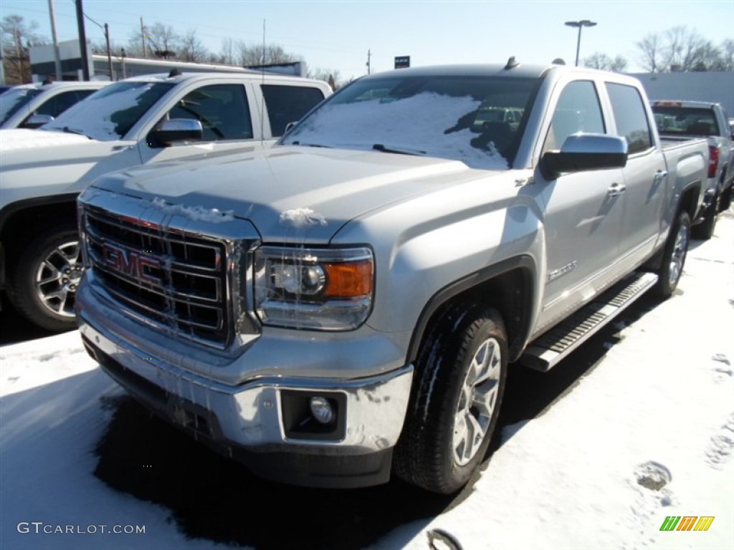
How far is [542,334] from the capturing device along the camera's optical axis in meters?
3.45

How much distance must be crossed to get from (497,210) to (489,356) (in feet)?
2.17

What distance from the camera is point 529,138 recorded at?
2.87 meters

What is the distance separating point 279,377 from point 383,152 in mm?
1539

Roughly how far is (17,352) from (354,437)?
10.3 ft

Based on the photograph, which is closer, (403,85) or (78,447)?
(78,447)

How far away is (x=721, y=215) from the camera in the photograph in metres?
11.1

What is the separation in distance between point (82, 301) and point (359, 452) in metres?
1.55

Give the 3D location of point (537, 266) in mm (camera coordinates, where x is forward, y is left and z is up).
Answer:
(2691, -811, 43)

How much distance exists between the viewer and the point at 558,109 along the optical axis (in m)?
3.17

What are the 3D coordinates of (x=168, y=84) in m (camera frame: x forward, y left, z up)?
(5.04, 1.77, 1.70)

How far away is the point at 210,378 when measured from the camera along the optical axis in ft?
6.49

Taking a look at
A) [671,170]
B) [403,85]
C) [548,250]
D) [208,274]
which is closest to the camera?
[208,274]

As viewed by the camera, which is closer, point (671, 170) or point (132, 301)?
point (132, 301)

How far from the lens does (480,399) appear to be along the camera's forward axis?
263 centimetres

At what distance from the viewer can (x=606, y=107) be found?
12.4 feet

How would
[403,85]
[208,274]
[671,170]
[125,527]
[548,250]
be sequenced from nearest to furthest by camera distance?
[208,274] < [125,527] < [548,250] < [403,85] < [671,170]

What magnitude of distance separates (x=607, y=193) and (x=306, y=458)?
2.46 m

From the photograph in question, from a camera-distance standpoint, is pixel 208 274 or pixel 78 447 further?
pixel 78 447

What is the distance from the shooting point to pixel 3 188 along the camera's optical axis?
388cm

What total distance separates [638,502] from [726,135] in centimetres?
850

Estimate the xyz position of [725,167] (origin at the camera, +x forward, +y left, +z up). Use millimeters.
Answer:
(9281, -5859, 1753)

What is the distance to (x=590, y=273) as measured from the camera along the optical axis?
3.52 meters
